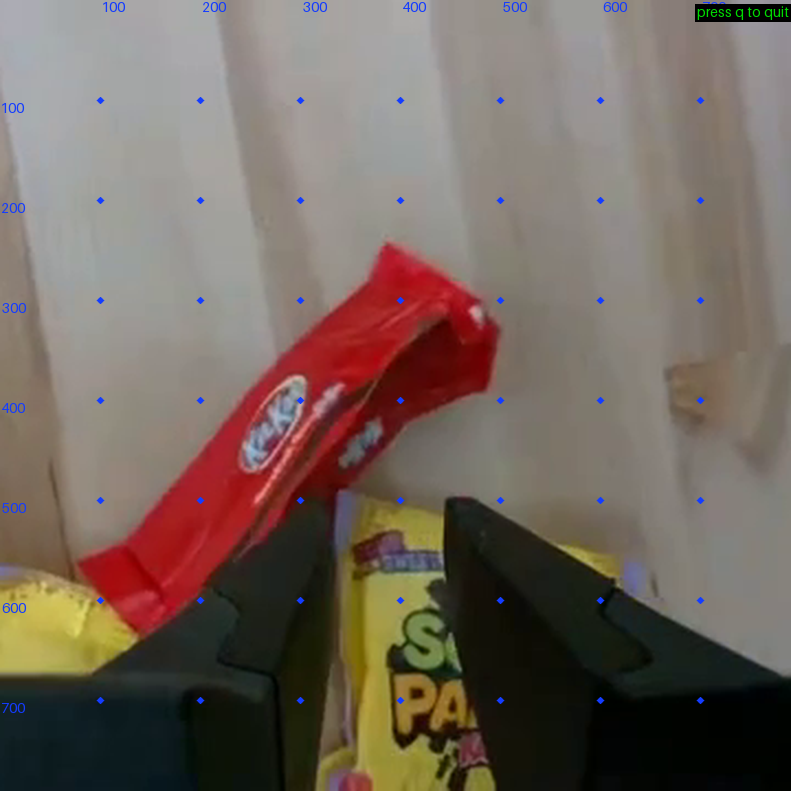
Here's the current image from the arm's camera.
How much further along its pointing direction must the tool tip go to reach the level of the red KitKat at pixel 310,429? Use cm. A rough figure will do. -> about 2 centimeters
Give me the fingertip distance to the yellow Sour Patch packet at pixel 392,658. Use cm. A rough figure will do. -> about 4 centimeters
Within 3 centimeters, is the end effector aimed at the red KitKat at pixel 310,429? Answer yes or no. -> yes
